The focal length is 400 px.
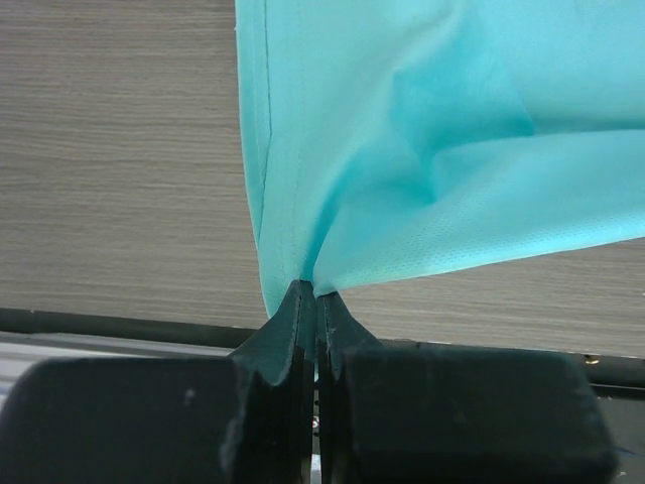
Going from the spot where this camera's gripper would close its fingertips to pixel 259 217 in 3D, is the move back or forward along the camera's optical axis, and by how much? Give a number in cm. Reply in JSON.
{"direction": "forward", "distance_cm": 10.7}

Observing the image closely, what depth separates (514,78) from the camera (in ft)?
0.753

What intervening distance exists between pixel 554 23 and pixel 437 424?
25.6 cm

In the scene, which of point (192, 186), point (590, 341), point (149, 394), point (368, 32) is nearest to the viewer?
point (149, 394)

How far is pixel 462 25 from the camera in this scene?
0.714 ft

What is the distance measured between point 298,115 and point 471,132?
0.108 meters

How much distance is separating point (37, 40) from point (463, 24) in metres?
0.252

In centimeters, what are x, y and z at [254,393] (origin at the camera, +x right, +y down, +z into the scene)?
(-0.7, 1.4, 3.8)

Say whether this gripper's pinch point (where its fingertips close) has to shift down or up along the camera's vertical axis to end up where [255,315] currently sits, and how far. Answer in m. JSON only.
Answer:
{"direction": "down", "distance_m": 0.038}

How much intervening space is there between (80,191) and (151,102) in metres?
0.089

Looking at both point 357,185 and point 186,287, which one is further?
point 186,287

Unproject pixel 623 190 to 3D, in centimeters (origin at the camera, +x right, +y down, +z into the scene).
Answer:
(19.5, -3.5, 25.5)

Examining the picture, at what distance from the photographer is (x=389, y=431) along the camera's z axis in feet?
0.099

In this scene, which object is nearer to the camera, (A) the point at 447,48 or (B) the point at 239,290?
(A) the point at 447,48

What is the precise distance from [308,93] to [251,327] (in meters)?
0.185

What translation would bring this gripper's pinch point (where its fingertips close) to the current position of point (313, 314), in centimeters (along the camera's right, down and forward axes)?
(0.1, 0.1, -4.3)

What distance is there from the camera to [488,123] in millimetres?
243

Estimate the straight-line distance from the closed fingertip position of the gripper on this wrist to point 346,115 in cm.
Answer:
12.8

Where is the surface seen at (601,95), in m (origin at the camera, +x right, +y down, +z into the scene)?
(0.163, -0.087, 0.229)

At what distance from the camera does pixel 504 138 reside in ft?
0.818

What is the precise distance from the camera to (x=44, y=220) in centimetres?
29.2

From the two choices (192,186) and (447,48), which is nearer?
(447,48)

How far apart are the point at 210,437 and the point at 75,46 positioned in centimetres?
28.5

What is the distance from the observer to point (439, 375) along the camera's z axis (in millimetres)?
33

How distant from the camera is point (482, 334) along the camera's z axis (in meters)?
0.305

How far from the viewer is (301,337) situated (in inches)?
3.55

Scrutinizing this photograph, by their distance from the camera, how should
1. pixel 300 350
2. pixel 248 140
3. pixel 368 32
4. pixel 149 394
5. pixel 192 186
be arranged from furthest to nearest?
1. pixel 192 186
2. pixel 248 140
3. pixel 368 32
4. pixel 300 350
5. pixel 149 394
